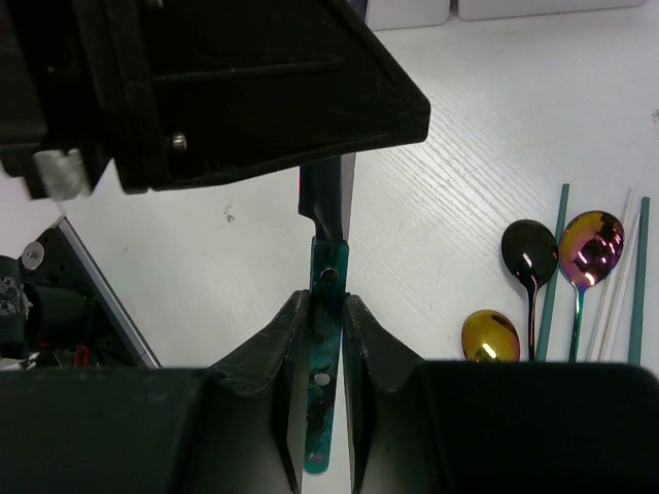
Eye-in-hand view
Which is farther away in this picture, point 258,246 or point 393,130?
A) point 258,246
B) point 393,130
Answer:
A) point 258,246
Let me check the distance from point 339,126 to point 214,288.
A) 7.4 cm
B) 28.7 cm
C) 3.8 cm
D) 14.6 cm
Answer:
B) 28.7 cm
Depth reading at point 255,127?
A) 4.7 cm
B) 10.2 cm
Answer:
B) 10.2 cm
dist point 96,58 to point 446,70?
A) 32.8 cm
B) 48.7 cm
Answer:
A) 32.8 cm
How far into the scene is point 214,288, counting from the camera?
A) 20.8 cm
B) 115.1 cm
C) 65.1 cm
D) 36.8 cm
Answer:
D) 36.8 cm
